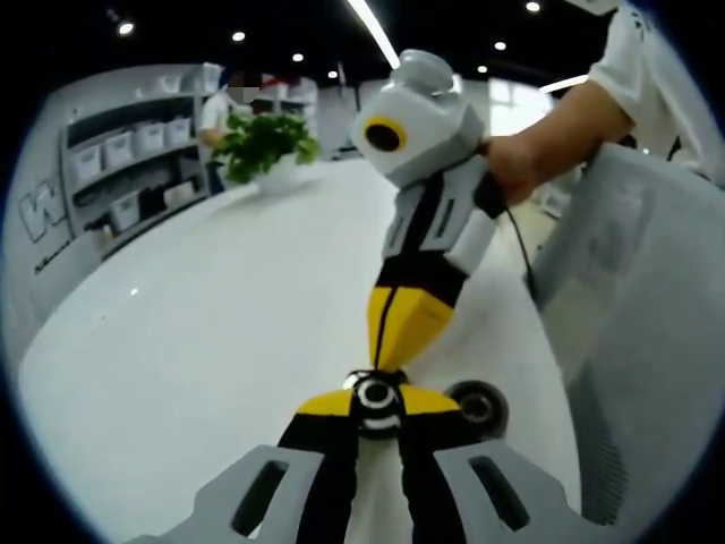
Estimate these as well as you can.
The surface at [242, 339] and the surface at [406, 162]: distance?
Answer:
0.193 m
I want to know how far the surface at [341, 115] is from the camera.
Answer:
4.038 m
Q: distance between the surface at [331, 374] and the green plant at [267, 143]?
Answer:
0.686 m
